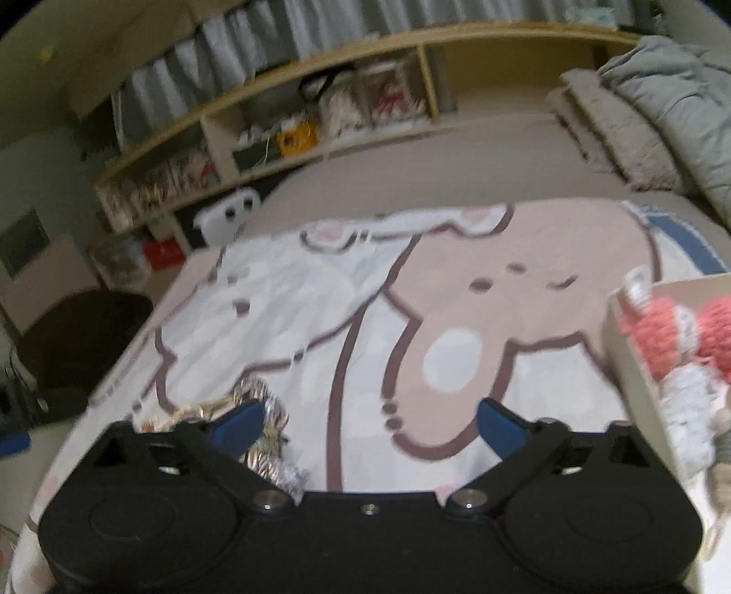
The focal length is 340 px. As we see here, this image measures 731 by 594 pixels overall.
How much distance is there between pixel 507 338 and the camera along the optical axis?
25.7cm

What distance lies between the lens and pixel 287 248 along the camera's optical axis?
45.6 cm

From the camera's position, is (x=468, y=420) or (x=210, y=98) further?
(x=210, y=98)

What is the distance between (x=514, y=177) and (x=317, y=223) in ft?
1.149

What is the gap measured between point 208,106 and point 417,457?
42.69 inches

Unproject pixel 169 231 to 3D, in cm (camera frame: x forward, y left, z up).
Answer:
(113.5, 80.6, 33.3)

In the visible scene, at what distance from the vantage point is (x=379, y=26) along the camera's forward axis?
83.6 cm

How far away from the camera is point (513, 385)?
22.4 centimetres

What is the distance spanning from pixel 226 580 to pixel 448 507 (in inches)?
1.56

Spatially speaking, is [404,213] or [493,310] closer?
[493,310]

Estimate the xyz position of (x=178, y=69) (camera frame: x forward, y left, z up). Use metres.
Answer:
(0.946, 0.808, 1.023)

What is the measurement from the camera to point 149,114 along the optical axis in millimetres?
1046

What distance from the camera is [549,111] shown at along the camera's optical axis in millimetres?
785

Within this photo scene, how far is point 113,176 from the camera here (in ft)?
3.399

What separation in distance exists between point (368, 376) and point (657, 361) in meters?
0.220

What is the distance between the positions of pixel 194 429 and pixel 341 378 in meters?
0.193

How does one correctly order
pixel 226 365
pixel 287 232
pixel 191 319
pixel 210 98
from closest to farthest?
pixel 226 365
pixel 191 319
pixel 287 232
pixel 210 98

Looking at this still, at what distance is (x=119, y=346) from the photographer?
31.27 inches

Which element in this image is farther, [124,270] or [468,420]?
[124,270]

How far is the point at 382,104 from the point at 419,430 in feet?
3.134

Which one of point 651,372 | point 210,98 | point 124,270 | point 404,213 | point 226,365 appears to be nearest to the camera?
point 651,372

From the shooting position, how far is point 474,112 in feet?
2.922

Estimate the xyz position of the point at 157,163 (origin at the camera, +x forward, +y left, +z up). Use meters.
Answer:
(1.091, 0.896, 0.634)
